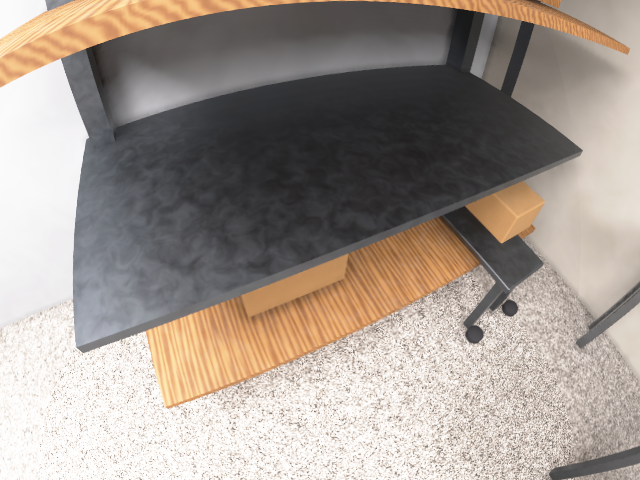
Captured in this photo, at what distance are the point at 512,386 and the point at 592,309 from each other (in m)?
0.952

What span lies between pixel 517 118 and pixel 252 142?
129.5cm

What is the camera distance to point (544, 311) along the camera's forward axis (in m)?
1.796

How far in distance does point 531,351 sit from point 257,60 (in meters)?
2.151

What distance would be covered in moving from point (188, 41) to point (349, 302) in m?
1.297

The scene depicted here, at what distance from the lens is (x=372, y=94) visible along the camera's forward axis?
140.0 centimetres

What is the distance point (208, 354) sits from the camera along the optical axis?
3.988 feet

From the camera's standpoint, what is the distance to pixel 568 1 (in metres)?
1.174

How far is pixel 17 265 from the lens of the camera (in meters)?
1.333

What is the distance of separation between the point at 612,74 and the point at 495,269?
4.393ft

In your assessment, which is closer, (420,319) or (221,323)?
(221,323)

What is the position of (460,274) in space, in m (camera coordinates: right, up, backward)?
(0.688, -0.169, -1.520)

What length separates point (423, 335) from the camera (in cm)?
170.8

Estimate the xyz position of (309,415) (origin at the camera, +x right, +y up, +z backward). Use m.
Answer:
(-0.050, -0.831, -1.422)

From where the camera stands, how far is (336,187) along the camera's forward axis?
965 millimetres

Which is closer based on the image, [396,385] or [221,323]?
[221,323]

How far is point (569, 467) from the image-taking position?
3.367 ft

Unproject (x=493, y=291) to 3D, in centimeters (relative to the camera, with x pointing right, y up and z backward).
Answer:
(84.3, -25.0, -145.0)

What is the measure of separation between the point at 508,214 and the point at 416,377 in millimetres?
919

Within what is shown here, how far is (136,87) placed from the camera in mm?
1141

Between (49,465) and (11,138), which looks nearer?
(11,138)
